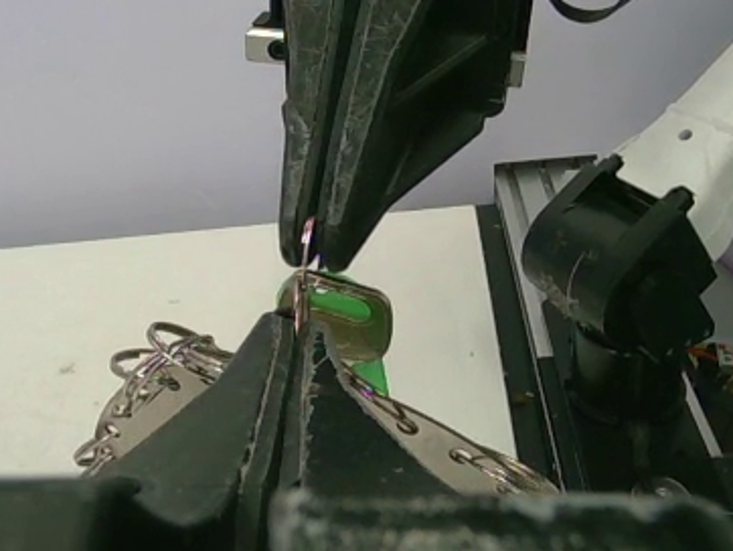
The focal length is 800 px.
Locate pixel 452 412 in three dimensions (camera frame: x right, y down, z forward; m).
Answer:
(0.054, 0.086, 0.513)

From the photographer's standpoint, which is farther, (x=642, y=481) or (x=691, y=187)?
(x=642, y=481)

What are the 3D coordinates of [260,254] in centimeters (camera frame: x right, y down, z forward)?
(-9.2, -1.9, 68.6)

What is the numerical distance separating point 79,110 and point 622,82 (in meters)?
0.487

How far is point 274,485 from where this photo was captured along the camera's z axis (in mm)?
78

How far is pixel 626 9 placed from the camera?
2.161 ft

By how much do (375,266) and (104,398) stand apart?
0.771 feet

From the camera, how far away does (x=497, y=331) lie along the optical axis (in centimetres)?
57.3

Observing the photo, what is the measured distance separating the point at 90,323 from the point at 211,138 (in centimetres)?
20.8

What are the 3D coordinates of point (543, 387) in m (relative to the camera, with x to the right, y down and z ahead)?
(0.111, 0.071, 0.513)

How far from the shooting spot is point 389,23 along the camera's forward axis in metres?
0.163

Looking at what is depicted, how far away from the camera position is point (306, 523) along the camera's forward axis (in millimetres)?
34

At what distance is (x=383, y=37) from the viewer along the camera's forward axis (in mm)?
163

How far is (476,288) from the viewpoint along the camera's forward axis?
616 mm

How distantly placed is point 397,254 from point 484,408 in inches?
7.39

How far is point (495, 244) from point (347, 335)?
50.7 cm

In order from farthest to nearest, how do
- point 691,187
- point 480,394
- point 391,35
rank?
point 480,394
point 691,187
point 391,35

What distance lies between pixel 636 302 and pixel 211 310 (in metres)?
0.344

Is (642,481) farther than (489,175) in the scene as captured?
No

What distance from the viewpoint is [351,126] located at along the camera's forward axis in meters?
0.162

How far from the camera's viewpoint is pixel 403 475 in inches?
3.12

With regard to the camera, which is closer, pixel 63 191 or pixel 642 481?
pixel 642 481

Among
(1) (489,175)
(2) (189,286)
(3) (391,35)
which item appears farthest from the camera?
(1) (489,175)
